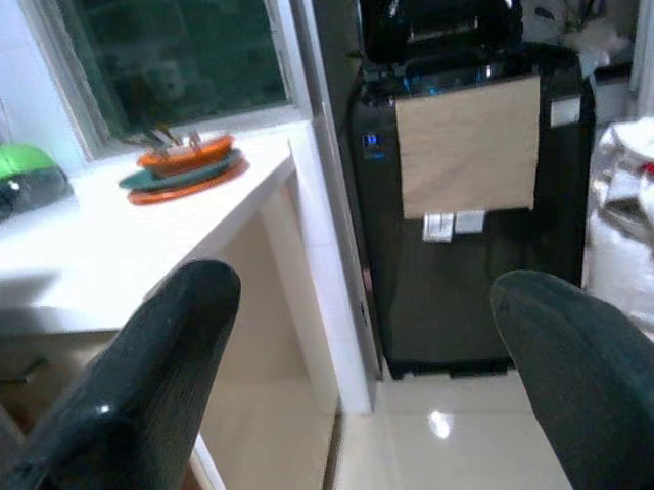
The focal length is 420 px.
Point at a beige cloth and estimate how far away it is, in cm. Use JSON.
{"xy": [468, 144], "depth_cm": 94.0}
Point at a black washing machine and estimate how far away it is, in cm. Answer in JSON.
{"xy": [466, 204], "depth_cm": 99.9}
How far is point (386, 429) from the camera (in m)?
1.104
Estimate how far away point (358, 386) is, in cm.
110.5
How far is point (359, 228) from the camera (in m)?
1.059
